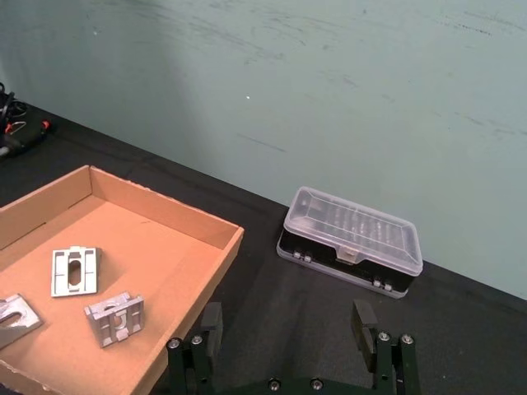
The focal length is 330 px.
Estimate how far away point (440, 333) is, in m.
0.34
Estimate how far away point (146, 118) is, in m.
0.82
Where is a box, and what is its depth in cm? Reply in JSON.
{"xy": [363, 246], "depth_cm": 35.0}
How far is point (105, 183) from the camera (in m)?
0.38
